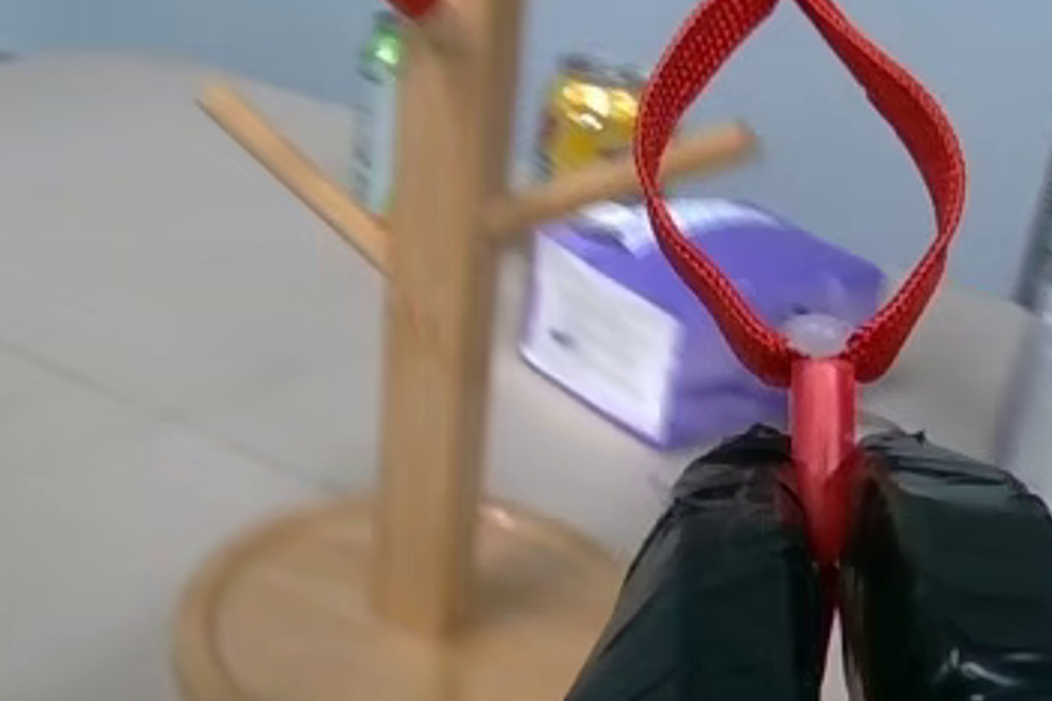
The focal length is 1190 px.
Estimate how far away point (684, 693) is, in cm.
6.3
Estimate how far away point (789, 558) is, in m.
0.074
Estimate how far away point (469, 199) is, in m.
0.253
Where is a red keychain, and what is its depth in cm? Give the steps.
Pixel: (816, 381)
Opposite edges: (701, 301), (964, 169)
Span in the image = sqrt((964 - 701)^2 + (301 - 169)^2) = 294 px
True span ≈ 2.5 cm
Distance from the camera = focal length * true span / span in the image = 1190 * 2.5 / 294 = 10.1 cm
